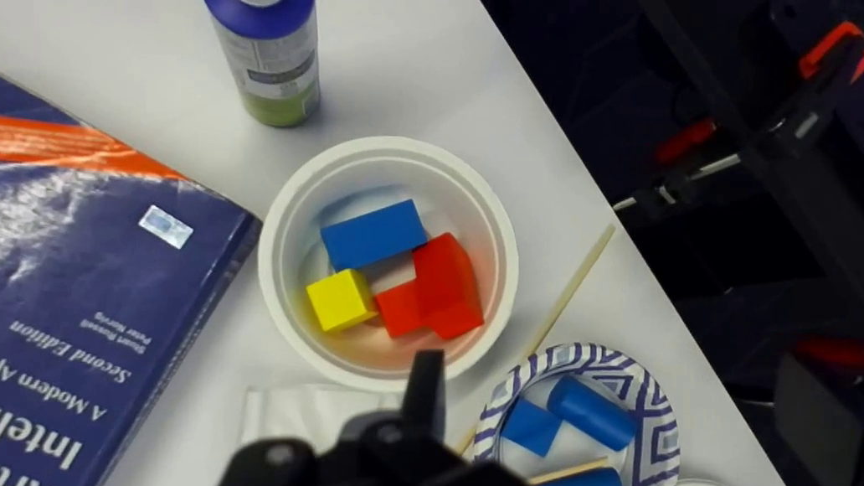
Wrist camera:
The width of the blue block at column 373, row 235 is 3.0 centimeters.
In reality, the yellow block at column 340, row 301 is 3.7 centimeters wide.
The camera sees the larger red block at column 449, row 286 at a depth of 38.4 centimeters.
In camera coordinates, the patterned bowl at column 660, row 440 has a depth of 44.0 centimeters.
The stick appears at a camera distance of 43.5 centimeters.
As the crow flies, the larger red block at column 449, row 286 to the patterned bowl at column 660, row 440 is 19.2 centimeters.
